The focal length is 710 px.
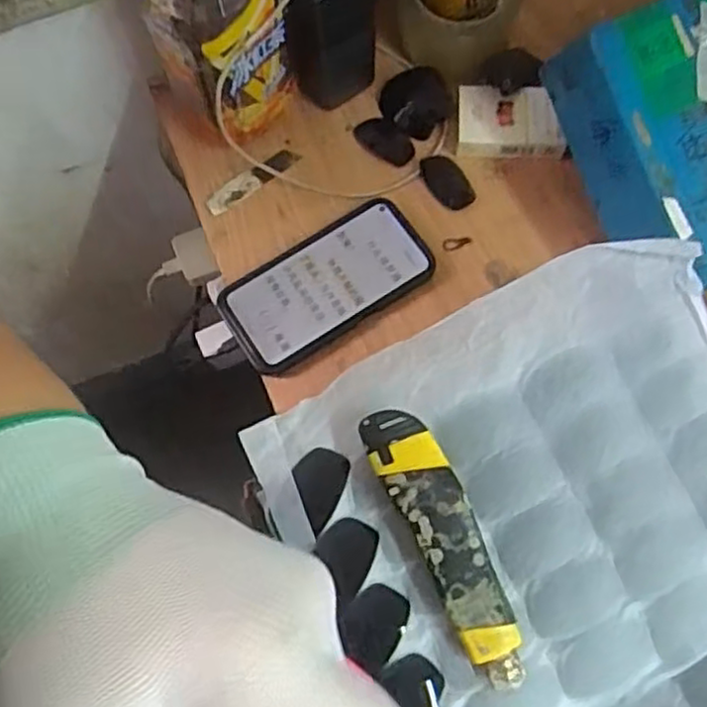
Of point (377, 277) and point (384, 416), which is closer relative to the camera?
point (384, 416)

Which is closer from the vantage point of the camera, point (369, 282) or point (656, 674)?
point (656, 674)

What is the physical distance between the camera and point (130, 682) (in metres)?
0.162

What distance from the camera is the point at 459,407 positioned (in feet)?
1.374

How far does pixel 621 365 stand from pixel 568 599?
0.447ft

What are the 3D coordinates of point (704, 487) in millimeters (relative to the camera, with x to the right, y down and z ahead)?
(200, 76, 407)

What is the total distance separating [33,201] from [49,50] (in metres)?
0.225

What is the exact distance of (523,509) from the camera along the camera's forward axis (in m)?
0.409

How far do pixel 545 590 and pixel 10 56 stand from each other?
55.5 cm

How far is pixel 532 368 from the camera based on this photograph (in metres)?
0.416

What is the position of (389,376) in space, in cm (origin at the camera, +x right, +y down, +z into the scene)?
(2.1, 1.4, 42.1)

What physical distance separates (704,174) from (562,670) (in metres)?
0.330

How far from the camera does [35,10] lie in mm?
516

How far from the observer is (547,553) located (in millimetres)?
403

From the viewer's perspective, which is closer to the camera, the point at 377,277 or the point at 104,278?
the point at 377,277

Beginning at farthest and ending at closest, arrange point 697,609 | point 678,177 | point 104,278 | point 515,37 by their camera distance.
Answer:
1. point 104,278
2. point 515,37
3. point 678,177
4. point 697,609

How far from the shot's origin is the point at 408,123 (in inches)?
25.06

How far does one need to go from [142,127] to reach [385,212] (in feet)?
0.956

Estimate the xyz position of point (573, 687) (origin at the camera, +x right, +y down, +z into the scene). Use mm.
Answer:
(120, 182, 389)

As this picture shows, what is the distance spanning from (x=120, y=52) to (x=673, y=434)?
20.63 inches

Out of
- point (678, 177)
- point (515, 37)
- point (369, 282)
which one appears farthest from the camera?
point (515, 37)

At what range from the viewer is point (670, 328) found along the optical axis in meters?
0.412

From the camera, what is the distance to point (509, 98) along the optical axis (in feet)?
1.968
